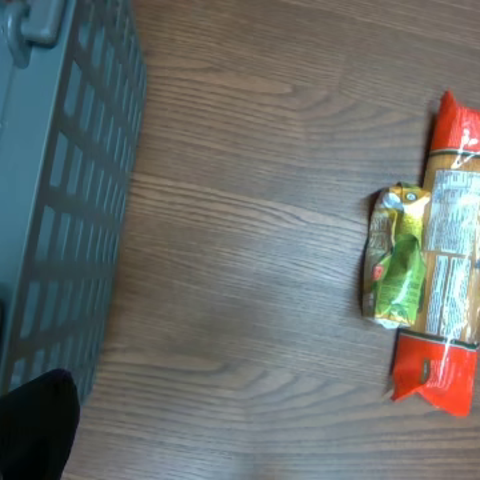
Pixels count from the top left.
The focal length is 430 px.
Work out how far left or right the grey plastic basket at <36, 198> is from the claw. 11.1 centimeters left or so.
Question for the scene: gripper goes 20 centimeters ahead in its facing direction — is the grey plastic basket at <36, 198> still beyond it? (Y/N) N.
